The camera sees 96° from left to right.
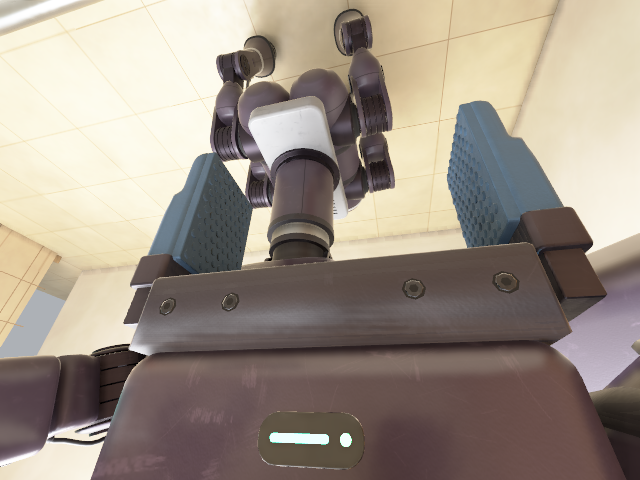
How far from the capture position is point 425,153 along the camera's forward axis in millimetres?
1487

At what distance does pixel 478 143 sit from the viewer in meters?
0.09

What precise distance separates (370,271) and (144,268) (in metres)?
0.07

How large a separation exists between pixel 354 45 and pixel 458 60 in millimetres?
587

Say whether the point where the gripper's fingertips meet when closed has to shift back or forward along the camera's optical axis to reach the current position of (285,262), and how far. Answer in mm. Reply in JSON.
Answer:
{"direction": "forward", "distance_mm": 401}

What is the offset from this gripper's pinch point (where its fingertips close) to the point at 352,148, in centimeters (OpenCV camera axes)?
(8.6, -23.0, 70.3)

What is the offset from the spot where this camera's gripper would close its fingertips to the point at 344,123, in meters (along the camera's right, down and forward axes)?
(0.055, -0.260, 0.601)

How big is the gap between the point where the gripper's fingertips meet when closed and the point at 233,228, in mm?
53

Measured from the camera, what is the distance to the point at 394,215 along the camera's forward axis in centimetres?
191.4

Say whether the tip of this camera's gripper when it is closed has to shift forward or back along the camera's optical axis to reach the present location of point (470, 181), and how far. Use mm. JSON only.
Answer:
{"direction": "back", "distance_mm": 28}

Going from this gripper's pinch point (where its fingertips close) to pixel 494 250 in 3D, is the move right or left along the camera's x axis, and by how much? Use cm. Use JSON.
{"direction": "right", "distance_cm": 3.1}

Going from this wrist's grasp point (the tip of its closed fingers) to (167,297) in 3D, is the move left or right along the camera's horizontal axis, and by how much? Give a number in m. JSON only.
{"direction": "left", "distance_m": 0.047}

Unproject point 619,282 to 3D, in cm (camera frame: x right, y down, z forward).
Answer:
(19.2, 2.7, 18.5)

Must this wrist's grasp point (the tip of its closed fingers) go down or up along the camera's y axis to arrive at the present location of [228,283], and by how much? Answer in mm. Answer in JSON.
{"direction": "down", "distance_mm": 44}

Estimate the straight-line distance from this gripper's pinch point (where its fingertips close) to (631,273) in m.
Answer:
0.20

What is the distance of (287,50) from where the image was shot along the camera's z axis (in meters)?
1.10

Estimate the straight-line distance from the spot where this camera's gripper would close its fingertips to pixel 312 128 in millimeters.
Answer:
615

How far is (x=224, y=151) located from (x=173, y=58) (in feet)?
2.07

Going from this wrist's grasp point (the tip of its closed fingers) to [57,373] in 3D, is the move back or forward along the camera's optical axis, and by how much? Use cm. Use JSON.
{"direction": "forward", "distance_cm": 21.0}

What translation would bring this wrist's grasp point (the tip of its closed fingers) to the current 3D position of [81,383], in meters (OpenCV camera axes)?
(-0.310, 0.215, 0.240)
